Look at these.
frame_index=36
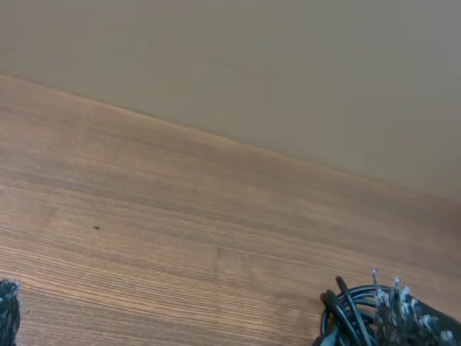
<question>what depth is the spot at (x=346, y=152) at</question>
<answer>roughly 67.4 cm</answer>
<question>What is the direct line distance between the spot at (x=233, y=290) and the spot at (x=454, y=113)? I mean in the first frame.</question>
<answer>roughly 52.1 cm</answer>
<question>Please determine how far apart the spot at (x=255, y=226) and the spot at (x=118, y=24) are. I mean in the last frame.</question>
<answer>roughly 35.1 cm</answer>
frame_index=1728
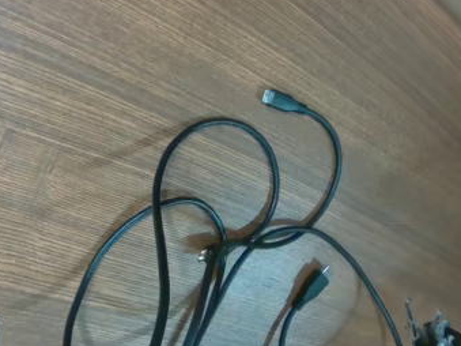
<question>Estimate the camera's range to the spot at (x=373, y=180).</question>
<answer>roughly 45.5 cm</answer>
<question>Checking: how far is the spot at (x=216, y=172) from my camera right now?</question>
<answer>roughly 36.7 cm</answer>
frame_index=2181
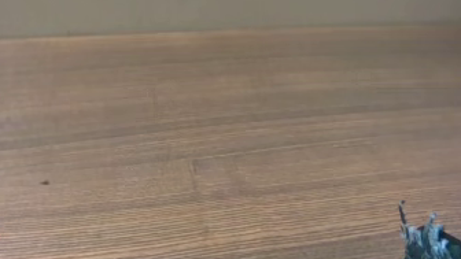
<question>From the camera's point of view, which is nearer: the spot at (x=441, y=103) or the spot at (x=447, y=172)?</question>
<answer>the spot at (x=447, y=172)</answer>
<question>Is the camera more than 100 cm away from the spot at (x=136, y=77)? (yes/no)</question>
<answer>no</answer>
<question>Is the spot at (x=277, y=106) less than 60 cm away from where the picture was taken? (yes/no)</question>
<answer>yes</answer>
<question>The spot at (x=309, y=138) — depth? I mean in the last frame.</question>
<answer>roughly 43.0 cm</answer>
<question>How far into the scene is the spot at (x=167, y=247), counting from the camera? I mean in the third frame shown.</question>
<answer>roughly 31.5 cm</answer>
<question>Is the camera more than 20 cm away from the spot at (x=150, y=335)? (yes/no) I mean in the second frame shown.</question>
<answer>yes</answer>
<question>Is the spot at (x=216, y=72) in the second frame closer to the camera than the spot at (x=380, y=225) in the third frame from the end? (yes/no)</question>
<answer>yes</answer>
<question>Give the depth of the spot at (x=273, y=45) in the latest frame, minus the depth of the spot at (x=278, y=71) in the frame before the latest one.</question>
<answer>21.6 cm</answer>
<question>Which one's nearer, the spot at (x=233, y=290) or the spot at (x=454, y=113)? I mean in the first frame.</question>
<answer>the spot at (x=233, y=290)</answer>
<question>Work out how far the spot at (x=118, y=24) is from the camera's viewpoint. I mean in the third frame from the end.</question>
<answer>roughly 53.8 cm</answer>
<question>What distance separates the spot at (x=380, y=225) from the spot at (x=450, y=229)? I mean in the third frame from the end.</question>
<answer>roughly 15.9 cm</answer>
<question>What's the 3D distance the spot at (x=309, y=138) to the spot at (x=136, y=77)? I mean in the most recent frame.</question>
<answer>roughly 20.8 cm</answer>
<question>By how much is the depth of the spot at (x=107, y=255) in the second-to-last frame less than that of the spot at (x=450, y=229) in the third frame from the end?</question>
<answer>30.5 cm</answer>
